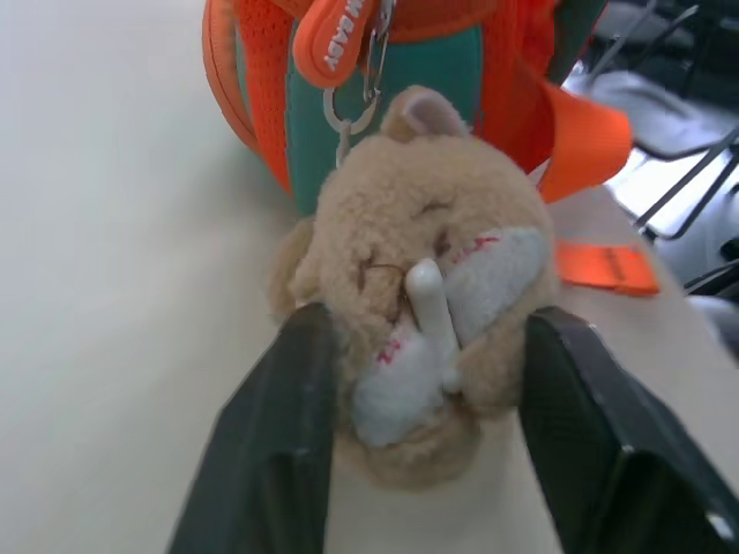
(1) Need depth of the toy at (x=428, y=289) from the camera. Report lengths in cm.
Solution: about 9 centimetres
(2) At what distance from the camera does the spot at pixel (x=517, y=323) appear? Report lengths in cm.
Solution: about 9 centimetres
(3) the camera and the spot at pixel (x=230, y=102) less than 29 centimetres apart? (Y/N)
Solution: Y
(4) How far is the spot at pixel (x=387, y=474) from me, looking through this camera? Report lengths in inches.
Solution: about 3 inches
